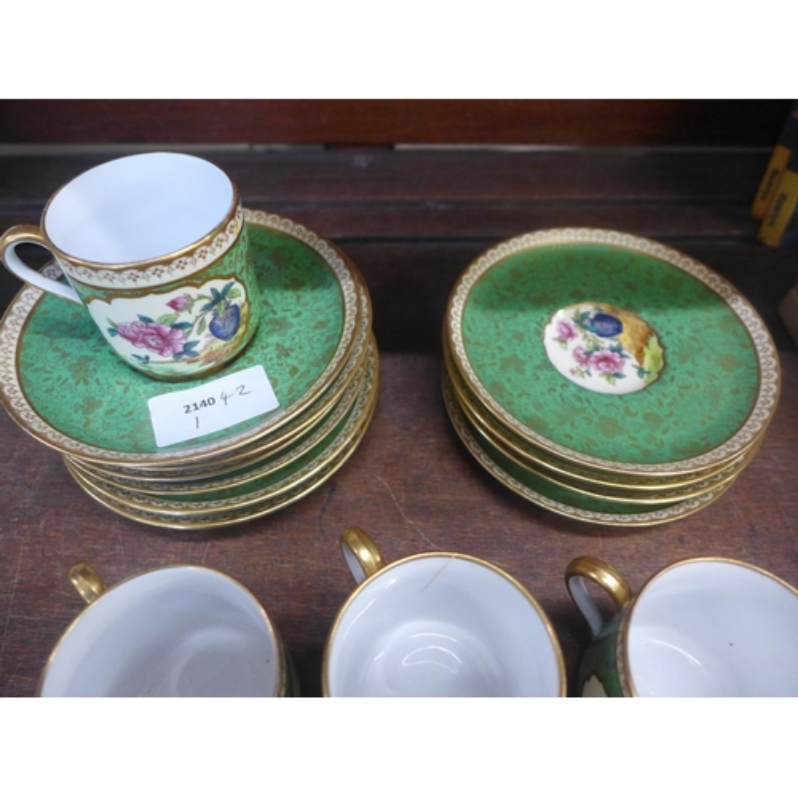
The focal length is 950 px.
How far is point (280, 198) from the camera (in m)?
0.334
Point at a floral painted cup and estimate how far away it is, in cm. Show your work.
Position in the image: (438, 629)
Opposite edges: (339, 616), (559, 648)
Apparent span = sqrt((559 - 339)^2 + (648 - 616)^2) = 222 px
Actual span ≈ 5.9 cm
Depth = focal length * actual span / apparent span = 950 * 5.9 / 222 = 25.2 cm
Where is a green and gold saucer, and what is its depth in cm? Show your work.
Position in the image: (613, 340)
Opposite edges: (450, 296), (773, 410)
Apparent span = sqrt((773 - 450)^2 + (410 - 296)^2) = 343 px
Actual span ≈ 10.3 cm
Depth = focal length * actual span / apparent span = 950 * 10.3 / 343 = 28.5 cm
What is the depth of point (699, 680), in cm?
25.9
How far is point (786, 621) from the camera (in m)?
0.241
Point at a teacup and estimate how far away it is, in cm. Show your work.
Position in the image: (169, 639)
Opposite edges: (61, 639), (281, 642)
Apparent span = sqrt((281 - 61)^2 + (642 - 639)^2) = 220 px
Actual span ≈ 5.8 cm
Depth = focal length * actual span / apparent span = 950 * 5.8 / 220 = 25.0 cm
